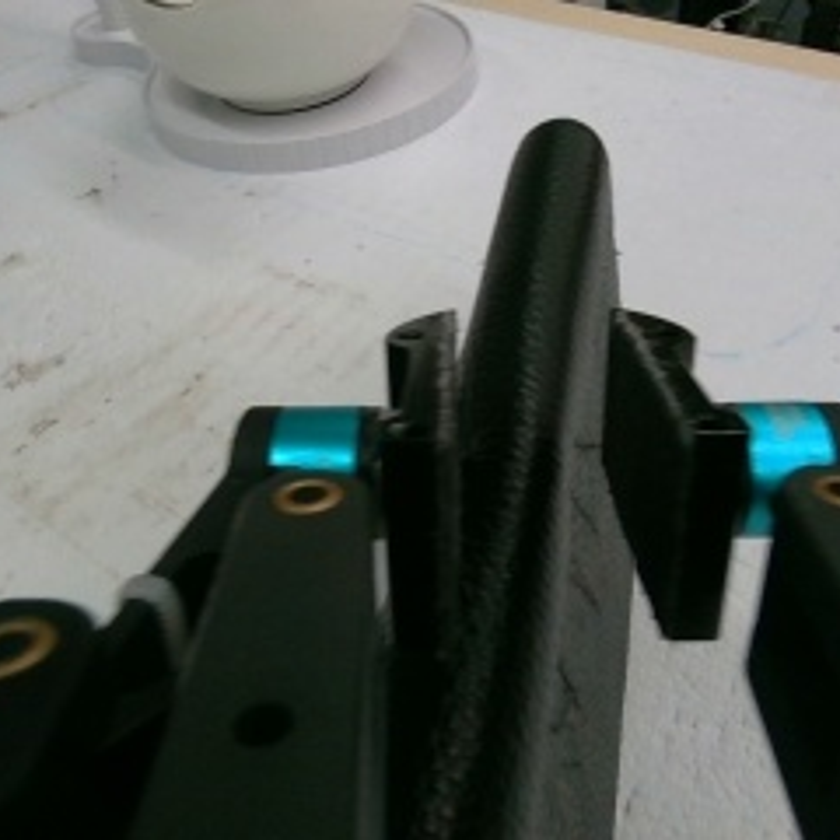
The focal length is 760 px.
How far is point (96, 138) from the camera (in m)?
0.378
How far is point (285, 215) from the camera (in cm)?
31.6
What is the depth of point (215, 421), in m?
0.240
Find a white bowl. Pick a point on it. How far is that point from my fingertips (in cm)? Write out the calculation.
Where the fingertips would meet: at (531, 463), depth ≈ 11.2 cm
White bowl: at (274, 54), depth ≈ 30.8 cm
Forward = object depth - fingertip depth = 30.8 - 11.2 = 19.6 cm
Right of the fingertips ≈ -8.9 cm
Down from the fingertips ≈ -15.5 cm
Total distance = √(forward² + right² + down²) = √(19.6² + (-8.9)² + (-15.5)²) = 26.5 cm
